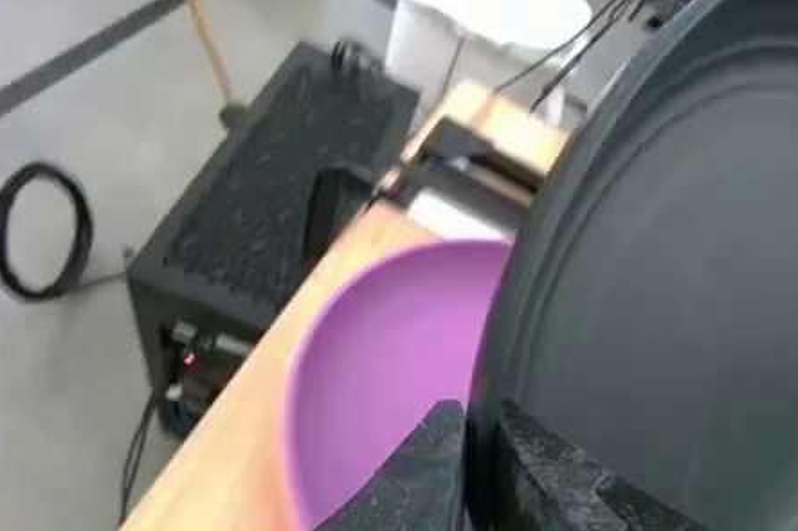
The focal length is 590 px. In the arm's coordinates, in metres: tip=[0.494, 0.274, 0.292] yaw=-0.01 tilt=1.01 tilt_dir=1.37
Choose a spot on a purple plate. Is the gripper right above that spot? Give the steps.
Purple plate: pixel (379, 359)
Where the gripper would land: (473, 429)
Error right in the picture ~ 0.003 m
Error up in the picture ~ 0.081 m
Picture right, in the arm's axes = (cos(yaw), sin(yaw)) = (cos(-0.01), sin(-0.01)) = (1.000, -0.010)
Picture up, in the arm's axes = (-sin(yaw), cos(yaw)) = (0.010, 1.000)
Move = error right * picture right + error up * picture up = 0.003 * (1.000, -0.010) + 0.081 * (0.010, 1.000) = (0.004, 0.081) m
Goal = tip + move = (0.494, 0.274) + (0.004, 0.081) = (0.498, 0.355) m
Length of the move = sqrt(0.004**2 + 0.081**2) = 0.081 m
Lined up (within 0.02 m)? 0.081 >= 0.02, so no
